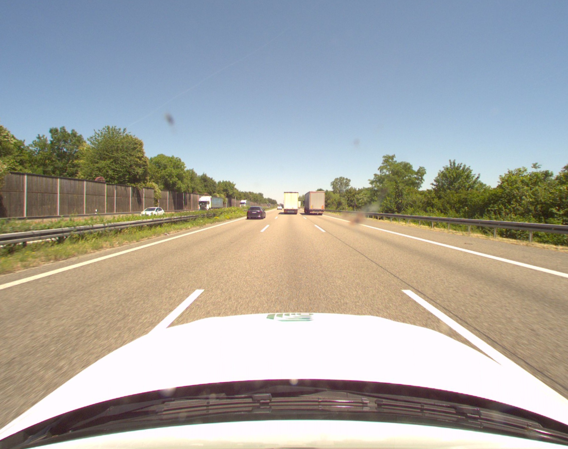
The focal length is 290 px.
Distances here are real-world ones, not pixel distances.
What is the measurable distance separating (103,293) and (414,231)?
16430 mm

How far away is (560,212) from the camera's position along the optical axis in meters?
14.0

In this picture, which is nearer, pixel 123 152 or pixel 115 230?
pixel 115 230

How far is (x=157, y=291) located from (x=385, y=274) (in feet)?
15.2

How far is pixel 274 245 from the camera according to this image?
1122 cm

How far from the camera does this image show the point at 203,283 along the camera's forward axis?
5825 mm

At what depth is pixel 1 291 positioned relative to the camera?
18.2ft

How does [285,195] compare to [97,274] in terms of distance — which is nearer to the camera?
[97,274]

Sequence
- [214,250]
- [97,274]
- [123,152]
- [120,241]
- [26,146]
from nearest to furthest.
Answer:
[97,274]
[214,250]
[120,241]
[123,152]
[26,146]

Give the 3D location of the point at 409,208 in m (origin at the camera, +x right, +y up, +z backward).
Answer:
(13.73, 1.82, -31.45)

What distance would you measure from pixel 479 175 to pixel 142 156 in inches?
2198

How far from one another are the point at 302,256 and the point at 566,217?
14.8 meters

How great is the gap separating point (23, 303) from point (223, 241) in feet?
26.5

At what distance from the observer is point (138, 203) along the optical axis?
2131 inches

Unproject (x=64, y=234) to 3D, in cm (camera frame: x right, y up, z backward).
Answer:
(-787, -31, -1046)

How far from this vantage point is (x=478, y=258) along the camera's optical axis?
8175mm

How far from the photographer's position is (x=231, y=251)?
9.84 metres

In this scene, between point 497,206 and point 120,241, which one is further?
point 497,206

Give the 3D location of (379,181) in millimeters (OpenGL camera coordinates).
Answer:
(14069, 6337, -42170)

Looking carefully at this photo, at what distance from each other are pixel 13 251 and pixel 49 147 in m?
70.2

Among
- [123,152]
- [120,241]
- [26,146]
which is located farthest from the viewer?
[26,146]

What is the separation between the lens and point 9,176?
29.9 m

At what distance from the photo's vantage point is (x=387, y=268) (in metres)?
7.01
